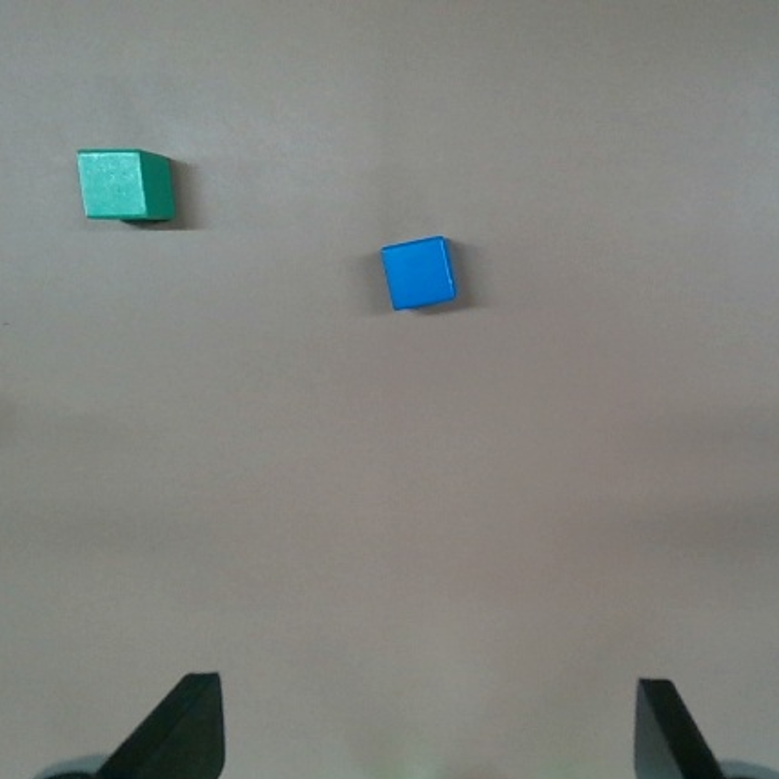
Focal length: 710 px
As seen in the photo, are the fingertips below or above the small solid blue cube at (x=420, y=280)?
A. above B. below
B.
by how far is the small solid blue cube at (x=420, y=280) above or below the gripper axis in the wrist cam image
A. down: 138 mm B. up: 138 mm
B.
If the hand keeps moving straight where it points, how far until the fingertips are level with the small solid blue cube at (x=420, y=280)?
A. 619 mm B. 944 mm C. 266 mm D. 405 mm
D.
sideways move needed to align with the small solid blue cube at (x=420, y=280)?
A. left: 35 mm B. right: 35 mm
A.
